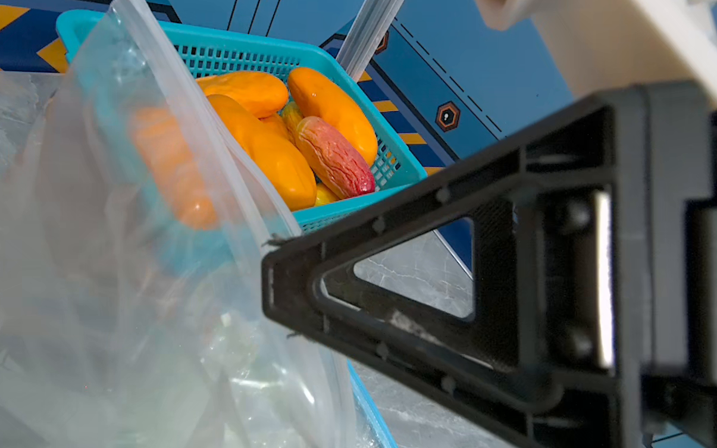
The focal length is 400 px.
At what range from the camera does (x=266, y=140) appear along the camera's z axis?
378 millimetres

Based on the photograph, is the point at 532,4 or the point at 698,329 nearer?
the point at 698,329

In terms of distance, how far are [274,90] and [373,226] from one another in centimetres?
42.8

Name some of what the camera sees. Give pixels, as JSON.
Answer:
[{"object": "zip-top bag", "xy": [121, 279]}]

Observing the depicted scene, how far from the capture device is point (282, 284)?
101 mm

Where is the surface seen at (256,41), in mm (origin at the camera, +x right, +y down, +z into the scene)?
(-129, -211, 503)

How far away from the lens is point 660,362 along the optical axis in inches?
2.78

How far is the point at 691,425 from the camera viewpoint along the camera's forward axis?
0.080 meters

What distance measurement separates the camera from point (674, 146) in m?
0.072

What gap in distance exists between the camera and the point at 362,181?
45.9cm

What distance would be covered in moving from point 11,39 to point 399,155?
0.453m

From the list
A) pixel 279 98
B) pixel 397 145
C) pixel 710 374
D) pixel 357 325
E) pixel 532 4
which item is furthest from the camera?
pixel 397 145

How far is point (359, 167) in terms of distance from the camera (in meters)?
0.462

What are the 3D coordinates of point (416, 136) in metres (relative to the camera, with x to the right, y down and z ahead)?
(0.102, -0.149, 0.751)

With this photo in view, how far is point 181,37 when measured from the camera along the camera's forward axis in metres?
0.434

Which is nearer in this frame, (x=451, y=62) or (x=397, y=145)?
(x=397, y=145)
